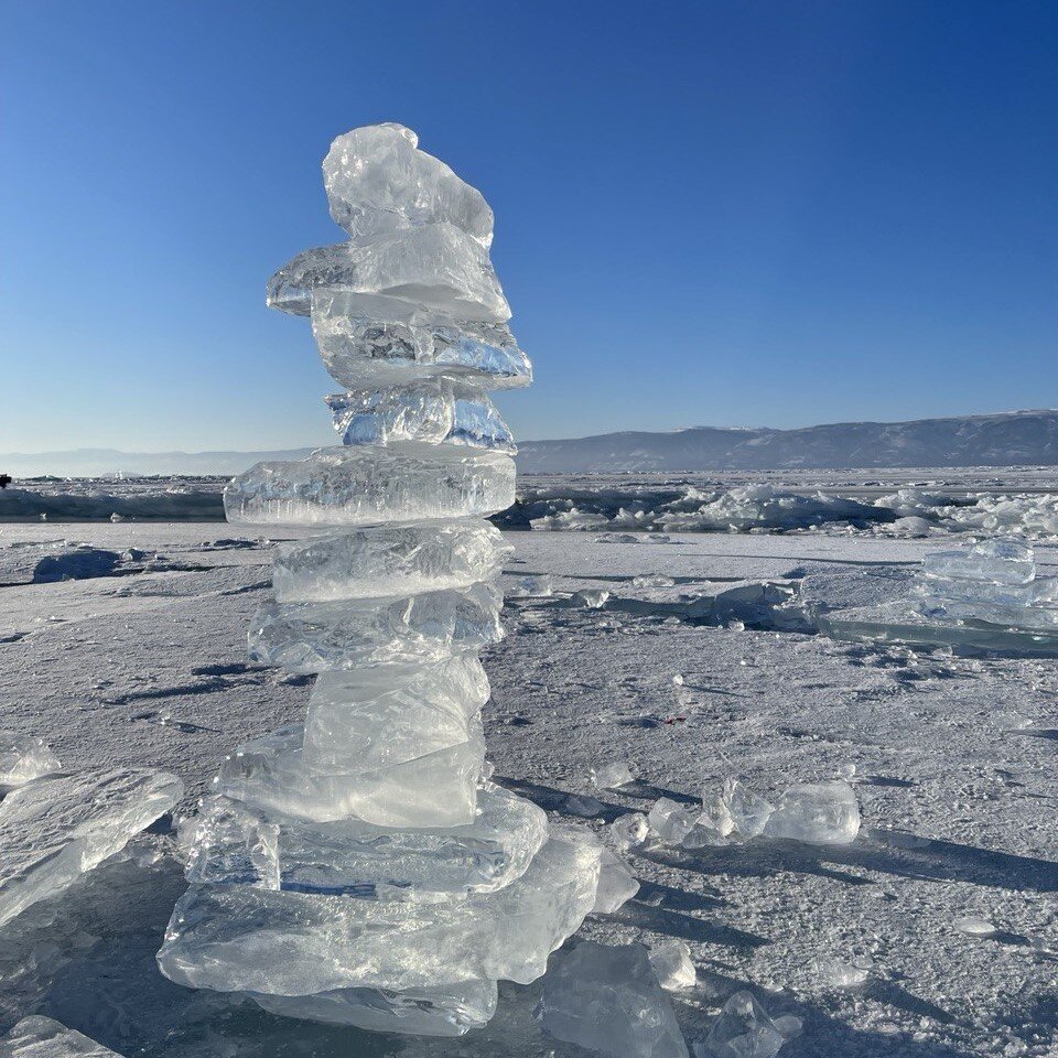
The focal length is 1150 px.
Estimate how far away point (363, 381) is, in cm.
141.9
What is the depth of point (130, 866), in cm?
145.3
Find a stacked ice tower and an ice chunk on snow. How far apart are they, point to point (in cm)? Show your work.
Stacked ice tower: pixel (390, 647), depth ≈ 132.3 cm
Ice chunk on snow: pixel (382, 930), depth ≈ 120.0 cm
Offset in the image plane ≈ 28.3 cm
Depth offset = 132.3 - 120.0 = 12.3 cm
Distance = √(offset in the image plane² + depth offset²) = √(28.3² + 12.3²) = 30.9 cm
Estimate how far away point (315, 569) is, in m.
1.327
